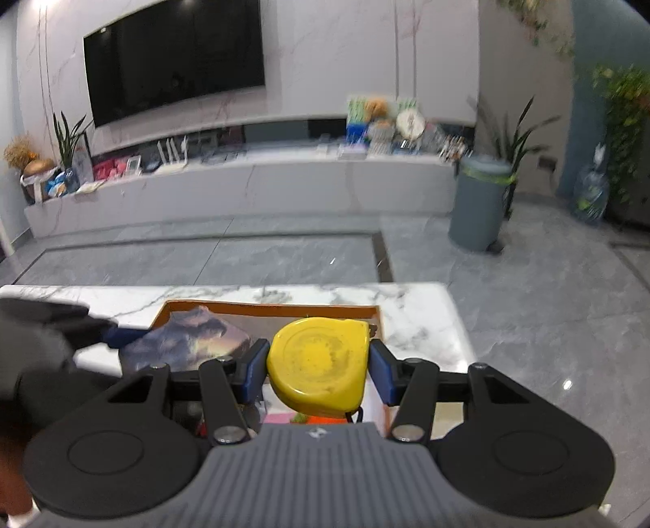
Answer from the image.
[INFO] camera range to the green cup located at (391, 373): no green cup visible
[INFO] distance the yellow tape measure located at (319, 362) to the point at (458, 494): 8 centimetres
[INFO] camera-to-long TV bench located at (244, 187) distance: 147 centimetres
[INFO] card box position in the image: (187, 343)
